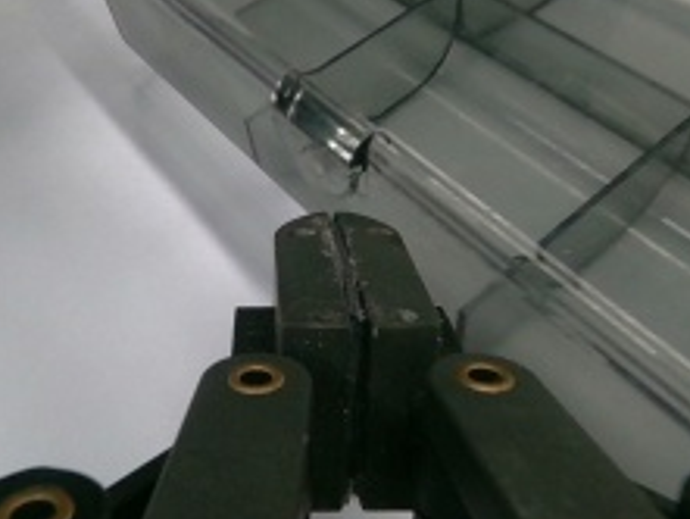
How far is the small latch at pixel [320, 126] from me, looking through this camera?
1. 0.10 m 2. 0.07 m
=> 1
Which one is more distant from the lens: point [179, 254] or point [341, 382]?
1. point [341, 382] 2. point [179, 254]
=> 2
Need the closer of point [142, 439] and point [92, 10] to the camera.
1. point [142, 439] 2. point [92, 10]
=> 1
